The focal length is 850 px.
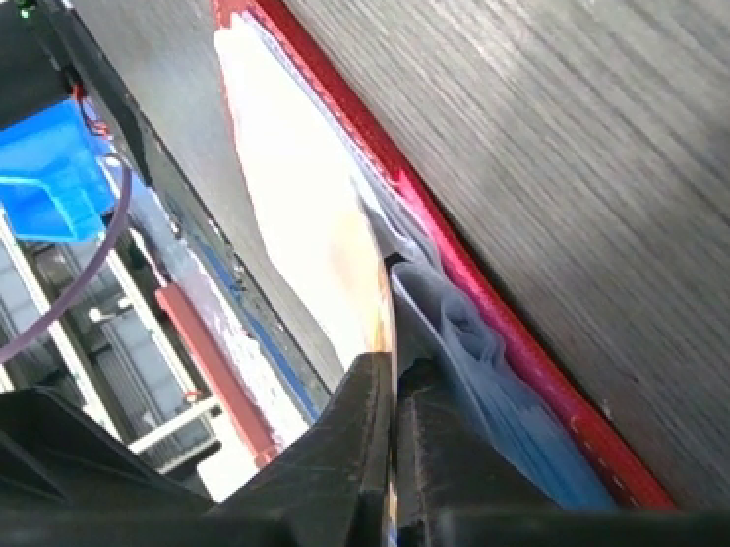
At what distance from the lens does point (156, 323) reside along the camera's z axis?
412.2 cm

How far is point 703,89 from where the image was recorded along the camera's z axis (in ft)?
0.20

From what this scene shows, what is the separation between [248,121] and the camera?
176 millimetres

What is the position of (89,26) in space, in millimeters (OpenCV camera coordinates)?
(-135, -122, 424)

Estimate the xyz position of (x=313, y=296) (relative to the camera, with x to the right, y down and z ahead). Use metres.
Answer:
(-0.012, 0.005, 0.200)

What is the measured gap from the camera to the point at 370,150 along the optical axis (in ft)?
0.42

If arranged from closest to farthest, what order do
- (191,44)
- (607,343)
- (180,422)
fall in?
(607,343) → (191,44) → (180,422)

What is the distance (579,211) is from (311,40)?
0.07 metres

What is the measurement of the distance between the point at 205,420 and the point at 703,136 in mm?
4092

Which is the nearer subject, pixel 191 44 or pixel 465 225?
pixel 465 225

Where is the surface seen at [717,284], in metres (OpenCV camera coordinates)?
(0.031, 0.001, 0.074)

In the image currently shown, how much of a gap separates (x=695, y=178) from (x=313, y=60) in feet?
0.26

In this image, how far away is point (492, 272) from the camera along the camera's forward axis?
0.12 metres

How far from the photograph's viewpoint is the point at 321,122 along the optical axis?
141mm

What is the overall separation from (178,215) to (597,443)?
1.370 ft

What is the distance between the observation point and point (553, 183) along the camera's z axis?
9.1 cm

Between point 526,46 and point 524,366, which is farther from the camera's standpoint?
point 524,366

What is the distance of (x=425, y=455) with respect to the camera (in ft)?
0.31

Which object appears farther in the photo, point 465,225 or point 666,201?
point 465,225

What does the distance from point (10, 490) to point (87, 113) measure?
408mm

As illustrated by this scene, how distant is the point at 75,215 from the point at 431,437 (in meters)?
0.78

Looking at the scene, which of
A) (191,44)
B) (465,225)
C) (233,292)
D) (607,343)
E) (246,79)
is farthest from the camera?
(233,292)

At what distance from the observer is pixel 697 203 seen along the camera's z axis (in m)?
0.07
